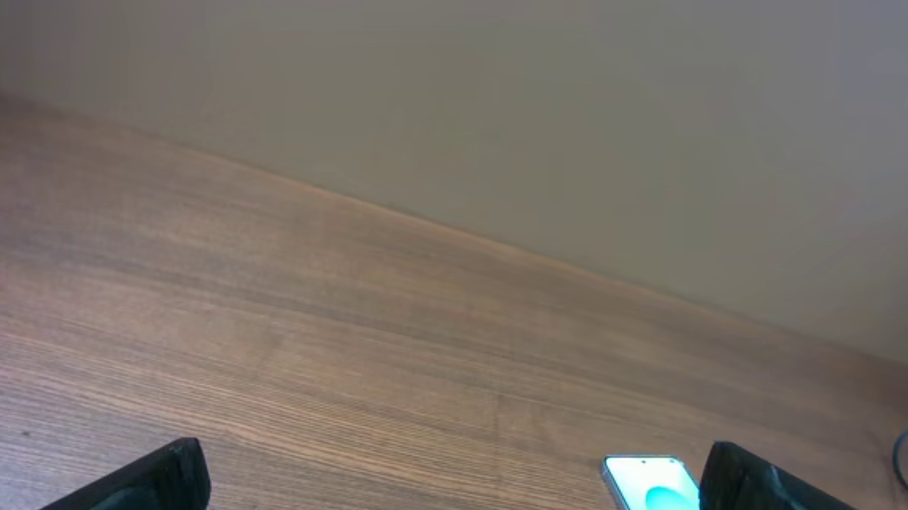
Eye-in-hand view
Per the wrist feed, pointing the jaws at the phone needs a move down.
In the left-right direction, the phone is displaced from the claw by 13.1 cm to the right.
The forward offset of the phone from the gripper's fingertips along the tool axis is 18.1 cm.
